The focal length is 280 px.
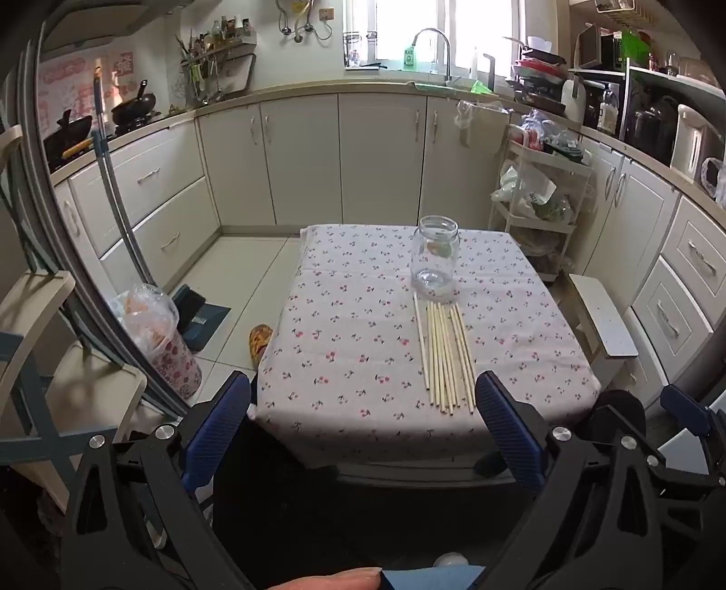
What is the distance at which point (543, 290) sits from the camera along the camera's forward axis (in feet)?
1.63

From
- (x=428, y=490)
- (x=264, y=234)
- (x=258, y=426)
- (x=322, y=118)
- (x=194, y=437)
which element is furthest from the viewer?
(x=264, y=234)

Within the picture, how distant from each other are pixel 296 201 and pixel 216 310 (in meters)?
0.68

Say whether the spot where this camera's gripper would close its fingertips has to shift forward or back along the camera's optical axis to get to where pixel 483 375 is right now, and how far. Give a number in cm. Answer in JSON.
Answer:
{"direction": "back", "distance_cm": 2.4}

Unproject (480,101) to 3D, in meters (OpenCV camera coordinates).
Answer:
(0.499, -0.803, 0.883)

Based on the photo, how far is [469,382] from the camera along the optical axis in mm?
353

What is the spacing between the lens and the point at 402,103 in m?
0.96

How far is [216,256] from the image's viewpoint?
1.38 metres

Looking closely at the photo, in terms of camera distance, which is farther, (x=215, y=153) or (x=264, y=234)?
(x=264, y=234)

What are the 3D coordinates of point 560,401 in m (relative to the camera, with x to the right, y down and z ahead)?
(0.288, 0.154, 0.308)

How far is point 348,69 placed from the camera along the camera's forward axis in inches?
49.98

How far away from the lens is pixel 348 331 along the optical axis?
0.43 meters

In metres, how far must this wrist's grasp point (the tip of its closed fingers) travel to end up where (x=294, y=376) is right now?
0.26

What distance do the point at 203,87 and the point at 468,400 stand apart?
2.05 metres

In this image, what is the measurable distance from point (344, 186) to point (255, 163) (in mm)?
474

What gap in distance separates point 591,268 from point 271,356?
1.24 meters

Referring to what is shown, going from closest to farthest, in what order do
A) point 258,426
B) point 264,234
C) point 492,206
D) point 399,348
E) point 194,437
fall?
point 194,437 → point 258,426 → point 399,348 → point 492,206 → point 264,234

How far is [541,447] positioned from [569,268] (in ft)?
4.48

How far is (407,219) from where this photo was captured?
134.5 cm

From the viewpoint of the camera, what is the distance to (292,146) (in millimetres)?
1152

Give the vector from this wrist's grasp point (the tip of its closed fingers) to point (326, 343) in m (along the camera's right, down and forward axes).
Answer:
(-0.050, 0.038, 0.281)

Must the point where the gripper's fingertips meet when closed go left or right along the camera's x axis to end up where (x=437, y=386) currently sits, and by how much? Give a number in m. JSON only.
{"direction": "right", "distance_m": 0.103}

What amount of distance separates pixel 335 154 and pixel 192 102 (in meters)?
1.19

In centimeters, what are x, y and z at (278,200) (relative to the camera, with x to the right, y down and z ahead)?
(-42.9, -48.9, 135.8)

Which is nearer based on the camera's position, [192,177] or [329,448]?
[329,448]

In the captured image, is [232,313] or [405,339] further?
[232,313]

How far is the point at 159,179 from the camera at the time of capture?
934mm
